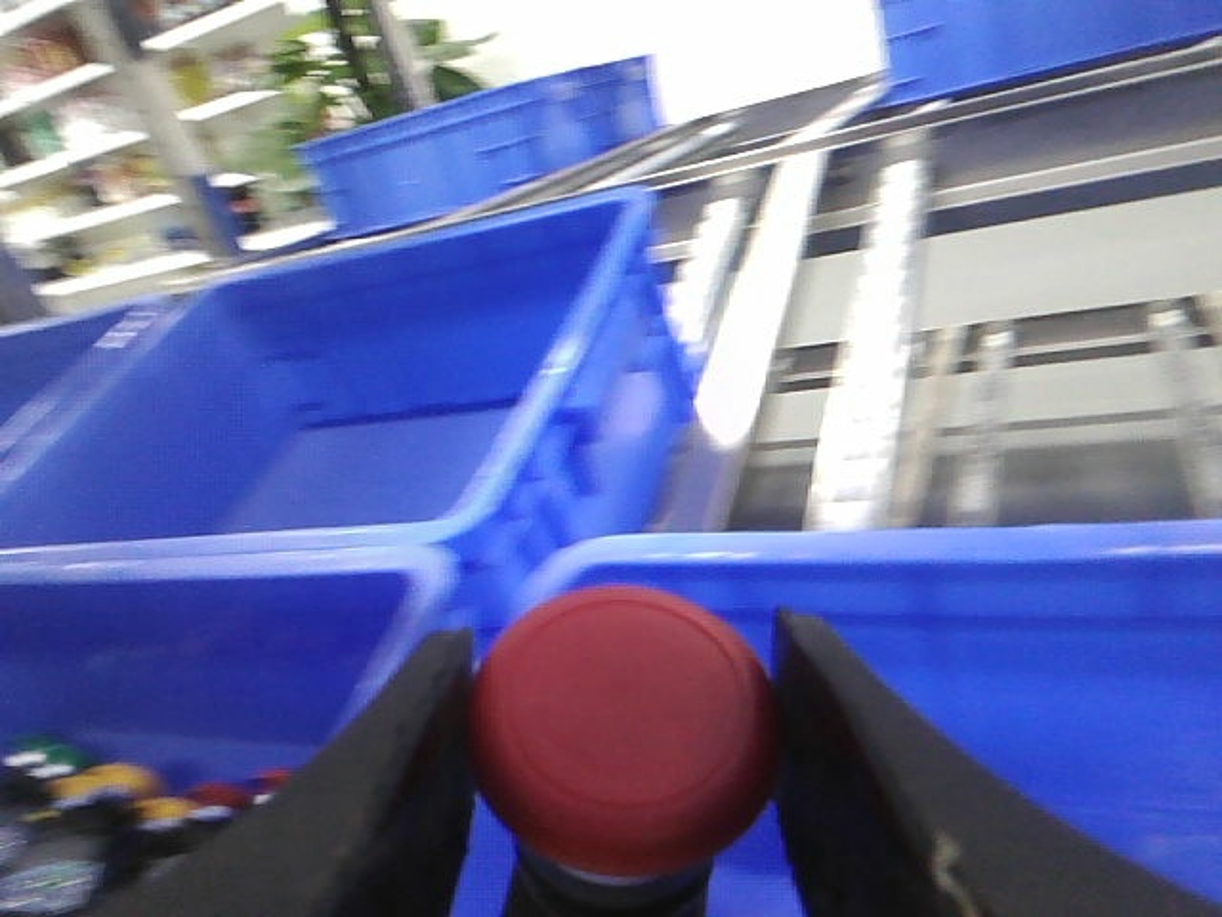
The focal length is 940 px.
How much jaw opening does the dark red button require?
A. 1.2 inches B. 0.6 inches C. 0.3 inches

A

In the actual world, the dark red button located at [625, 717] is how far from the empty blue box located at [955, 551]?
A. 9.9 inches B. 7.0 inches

A

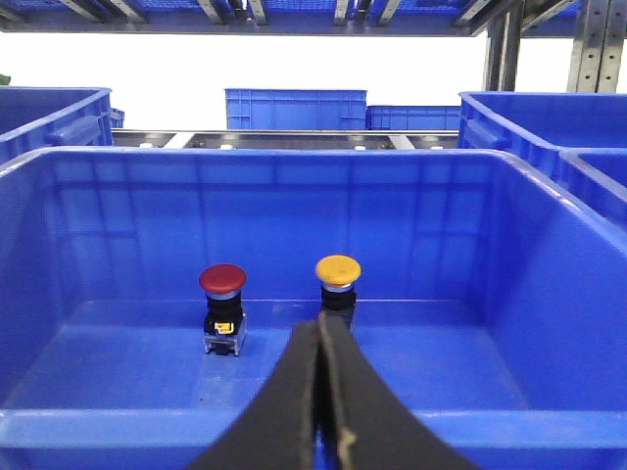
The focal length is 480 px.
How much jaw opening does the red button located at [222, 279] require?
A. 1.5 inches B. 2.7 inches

A

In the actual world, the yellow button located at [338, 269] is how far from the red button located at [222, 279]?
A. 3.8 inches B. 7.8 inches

A

